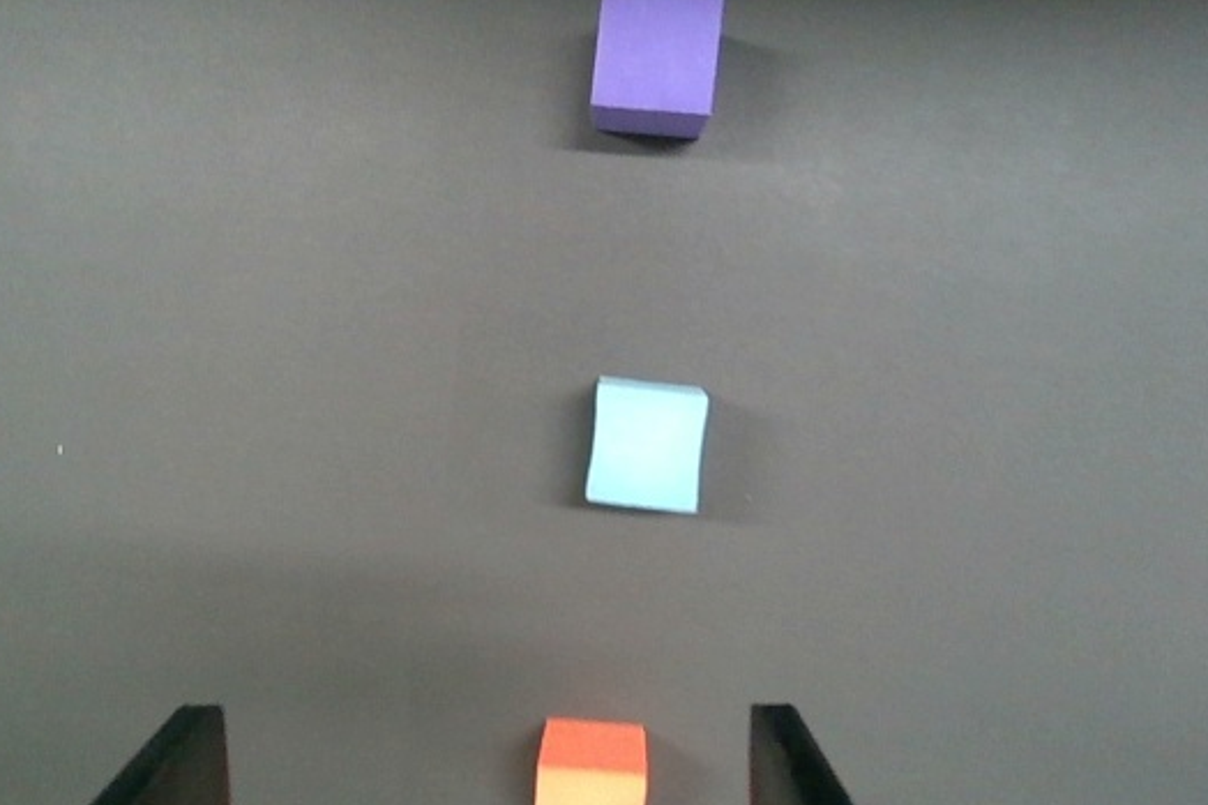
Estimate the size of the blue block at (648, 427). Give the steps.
True size ≈ 7.3 cm
Endpoints: (639, 512), (654, 381)
Apparent size = √((654 − 639)² + (512 − 381)²) = 132 px
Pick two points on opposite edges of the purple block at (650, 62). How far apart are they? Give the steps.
True size ≈ 6.2 cm
Endpoints: (595, 57), (717, 68)
Apparent size = √((717 − 595)² + (68 − 57)²) = 122 px
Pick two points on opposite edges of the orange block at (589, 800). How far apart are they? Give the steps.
True size ≈ 6.4 cm
Endpoints: (532, 797), (647, 804)
Apparent size = √((647 − 532)² + (804 − 797)²) = 115 px
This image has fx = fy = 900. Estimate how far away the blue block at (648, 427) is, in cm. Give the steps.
Depth = focal length × true size / apparent size = 900 × 7.3 / 132 = 49.8 cm
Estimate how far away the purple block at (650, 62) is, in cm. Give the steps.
Depth = focal length × true size / apparent size = 900 × 6.2 / 122 = 45.7 cm
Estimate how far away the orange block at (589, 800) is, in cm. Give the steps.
Depth = focal length × true size / apparent size = 900 × 6.4 / 115 = 50.1 cm
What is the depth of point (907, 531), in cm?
52.2
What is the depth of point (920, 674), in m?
0.530
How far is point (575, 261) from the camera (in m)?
0.524
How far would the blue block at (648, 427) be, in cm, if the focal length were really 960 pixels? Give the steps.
Depth = focal length × true size / apparent size = 960 × 7.3 / 132 = 53.1 cm
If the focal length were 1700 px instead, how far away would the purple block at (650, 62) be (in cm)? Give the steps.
Depth = focal length × true size / apparent size = 1700 × 6.2 / 122 = 86.4 cm
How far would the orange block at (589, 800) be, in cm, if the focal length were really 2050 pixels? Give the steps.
Depth = focal length × true size / apparent size = 2050 × 6.4 / 115 = 114.1 cm
